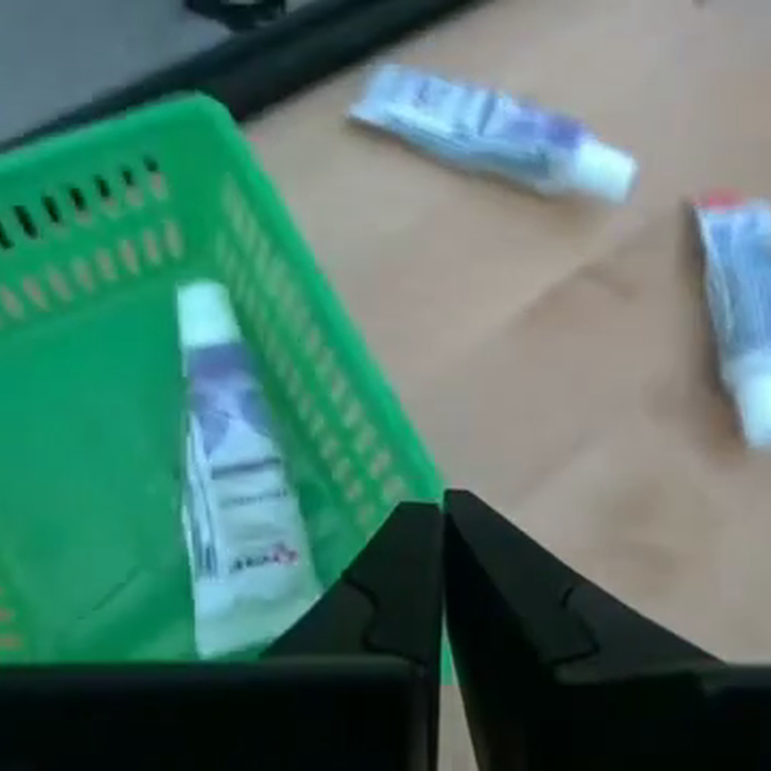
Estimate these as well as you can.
Give me the width of the white tube at pixel 463,121, please.
A. 0.027m
B. 0.013m
C. 0.057m
-> A
length the white tube at pixel 463,121 please
A. 0.065m
B. 0.099m
-> B
